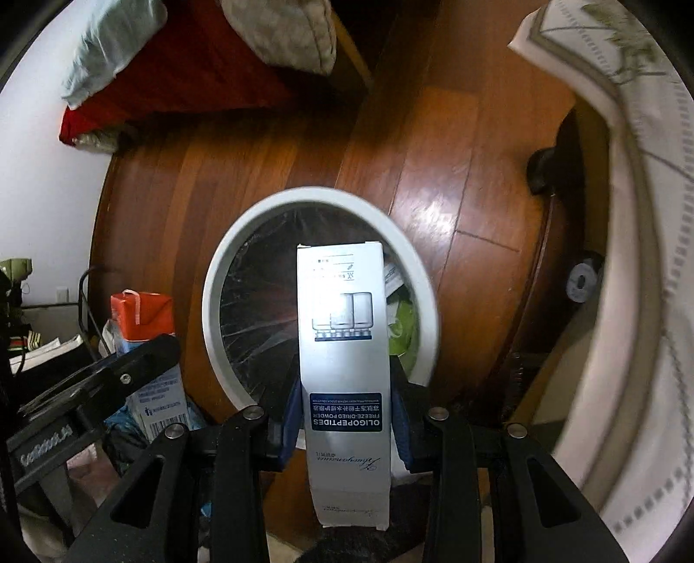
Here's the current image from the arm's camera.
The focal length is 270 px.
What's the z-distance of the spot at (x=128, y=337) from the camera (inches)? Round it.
4 inches.
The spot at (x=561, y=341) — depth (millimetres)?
213 millimetres.
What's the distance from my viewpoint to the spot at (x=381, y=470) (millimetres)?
97 millimetres.
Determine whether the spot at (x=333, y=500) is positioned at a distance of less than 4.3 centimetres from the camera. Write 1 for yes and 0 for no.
0
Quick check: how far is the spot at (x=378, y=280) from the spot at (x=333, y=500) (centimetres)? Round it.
10 centimetres.
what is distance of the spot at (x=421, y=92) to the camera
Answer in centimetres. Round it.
43 centimetres.
